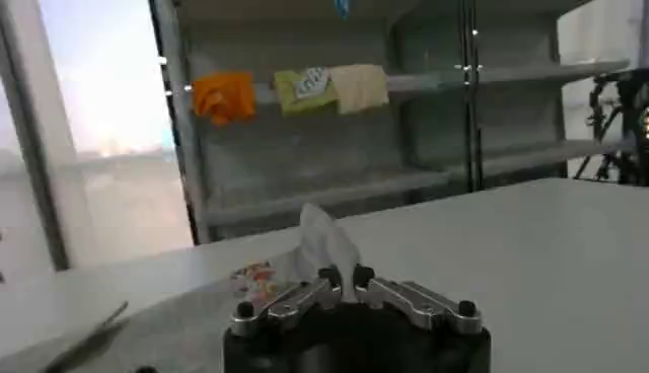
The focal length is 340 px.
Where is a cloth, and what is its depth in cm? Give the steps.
Position in the image: (224, 91)
Edges: (192, 101), (254, 96)
Apparent size = sqrt((254 - 192)^2 + (101 - 96)^2) = 62 px
Actual size: about 18.3 cm
Depth = focal length * actual size / apparent size = 340 * 18.3 / 62 = 100.4 cm
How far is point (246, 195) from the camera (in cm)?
126.0
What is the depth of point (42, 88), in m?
1.409
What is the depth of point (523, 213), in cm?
53.5
